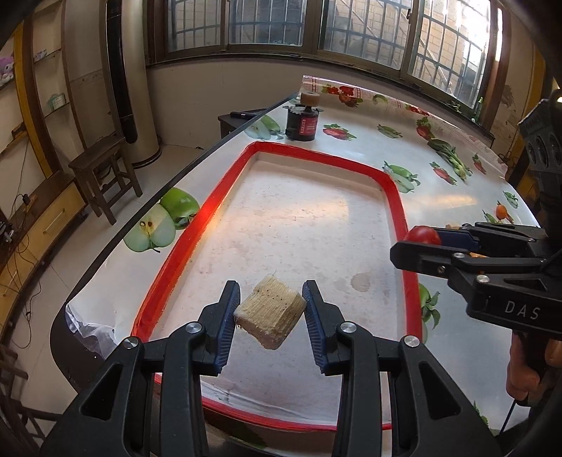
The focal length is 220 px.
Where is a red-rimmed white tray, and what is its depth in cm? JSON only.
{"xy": [299, 214], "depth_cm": 23.8}
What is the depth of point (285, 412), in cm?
11.1
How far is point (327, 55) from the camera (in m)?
1.036
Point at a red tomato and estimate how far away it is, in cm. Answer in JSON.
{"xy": [422, 233], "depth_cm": 12.3}
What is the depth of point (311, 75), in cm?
109.5
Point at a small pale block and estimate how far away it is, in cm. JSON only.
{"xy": [272, 310], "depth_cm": 9.8}
